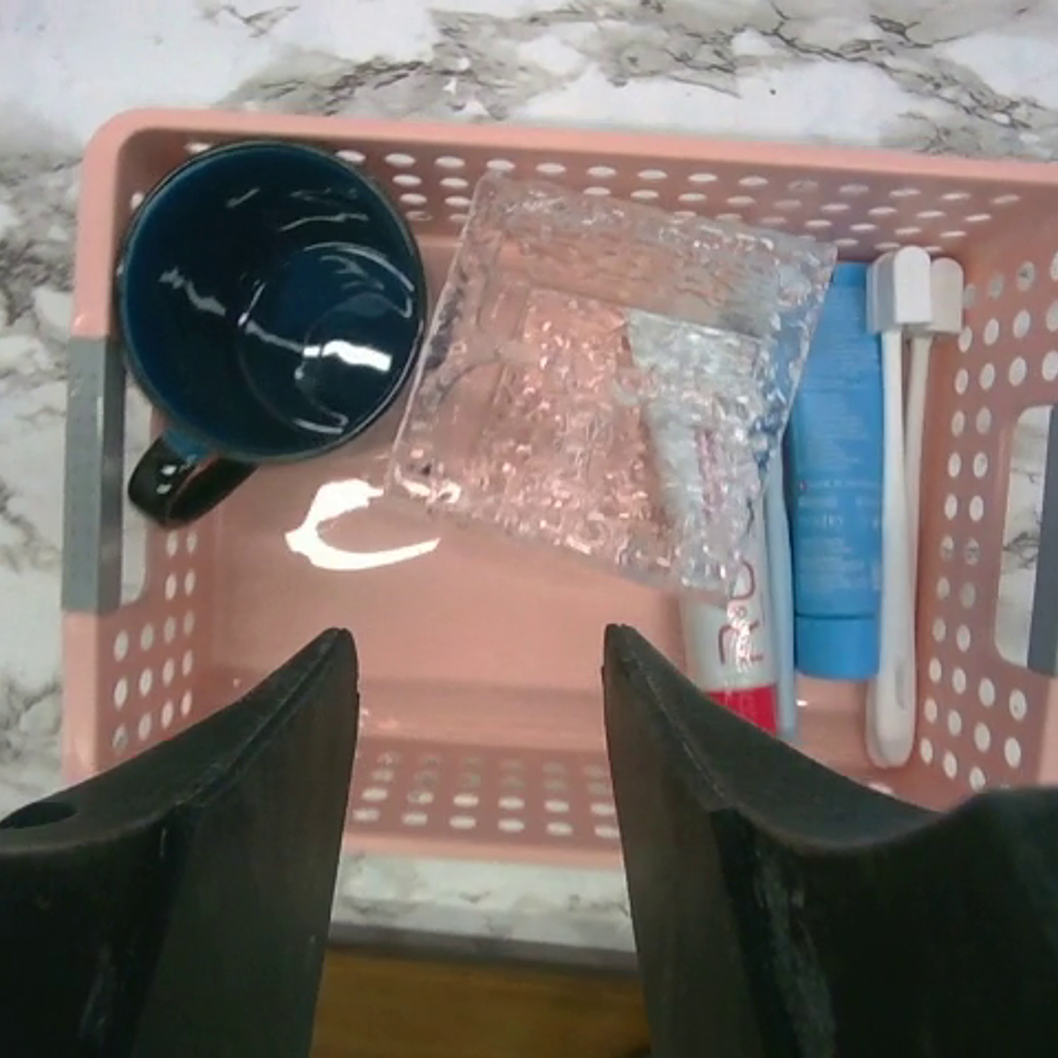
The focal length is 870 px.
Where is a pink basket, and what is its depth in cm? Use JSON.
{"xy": [479, 759], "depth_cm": 32.0}
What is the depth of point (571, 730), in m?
0.33
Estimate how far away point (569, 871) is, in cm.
33.8
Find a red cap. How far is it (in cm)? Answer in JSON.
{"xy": [759, 699], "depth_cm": 30.1}
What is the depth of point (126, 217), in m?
0.25
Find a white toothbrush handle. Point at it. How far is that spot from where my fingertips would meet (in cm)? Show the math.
Where the fingertips would meet: at (479, 648), depth: about 14.9 cm
White toothbrush handle: at (891, 715), depth: about 31.5 cm
Ahead = object depth - fingertip depth = 31.5 - 14.9 = 16.6 cm
Right of the fingertips: about 14.4 cm
Down from the fingertips: about 4.6 cm
Distance = sqrt(ahead^2 + right^2 + down^2) = sqrt(16.6^2 + 14.4^2 + 4.6^2) = 22.5 cm
